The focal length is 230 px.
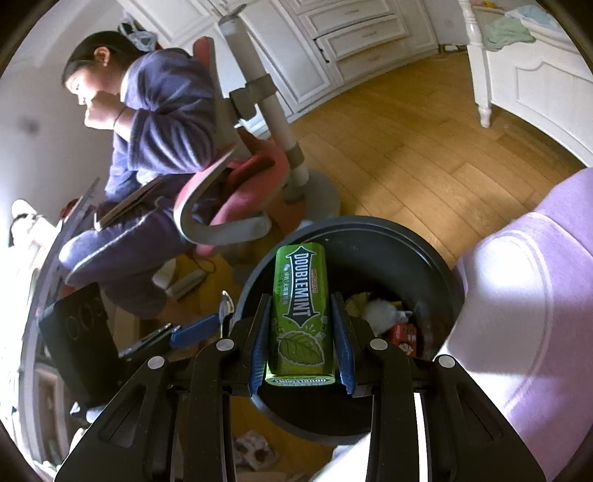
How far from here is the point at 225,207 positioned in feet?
1.88

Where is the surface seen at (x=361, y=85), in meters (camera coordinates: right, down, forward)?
(0.526, -1.330, 1.495)

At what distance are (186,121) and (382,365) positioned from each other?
0.46m

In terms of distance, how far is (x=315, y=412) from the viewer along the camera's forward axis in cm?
24.5

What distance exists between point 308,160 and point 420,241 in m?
1.11

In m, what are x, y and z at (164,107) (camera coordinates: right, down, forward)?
(-0.258, -0.273, 0.330)

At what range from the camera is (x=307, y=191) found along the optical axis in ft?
2.89

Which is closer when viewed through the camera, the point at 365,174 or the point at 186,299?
the point at 365,174

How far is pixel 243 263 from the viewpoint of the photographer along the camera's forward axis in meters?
1.01

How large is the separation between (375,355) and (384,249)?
0.849 ft

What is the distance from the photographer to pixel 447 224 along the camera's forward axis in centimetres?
67.2

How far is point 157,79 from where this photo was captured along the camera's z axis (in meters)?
0.30

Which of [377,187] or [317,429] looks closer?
[317,429]

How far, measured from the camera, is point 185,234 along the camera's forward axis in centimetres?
46.5

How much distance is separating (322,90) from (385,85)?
1.652 feet

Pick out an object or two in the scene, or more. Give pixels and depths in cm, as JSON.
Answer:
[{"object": "green Doublemint gum box", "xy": [300, 307], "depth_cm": 11.4}]

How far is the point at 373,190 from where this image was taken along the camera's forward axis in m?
0.91

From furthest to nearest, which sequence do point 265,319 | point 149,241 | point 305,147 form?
point 305,147 → point 149,241 → point 265,319
